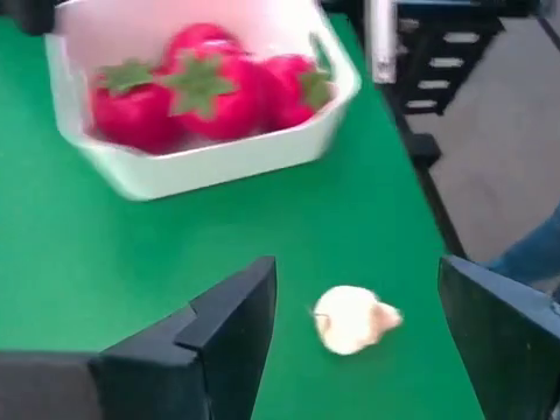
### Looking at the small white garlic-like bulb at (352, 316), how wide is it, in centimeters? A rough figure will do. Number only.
5

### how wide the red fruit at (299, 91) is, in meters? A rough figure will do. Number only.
0.05

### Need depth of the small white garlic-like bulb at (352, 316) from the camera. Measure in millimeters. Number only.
244

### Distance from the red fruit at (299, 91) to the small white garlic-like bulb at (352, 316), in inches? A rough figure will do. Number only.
7

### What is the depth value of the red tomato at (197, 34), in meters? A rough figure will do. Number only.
0.30

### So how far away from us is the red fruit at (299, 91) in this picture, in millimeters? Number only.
283

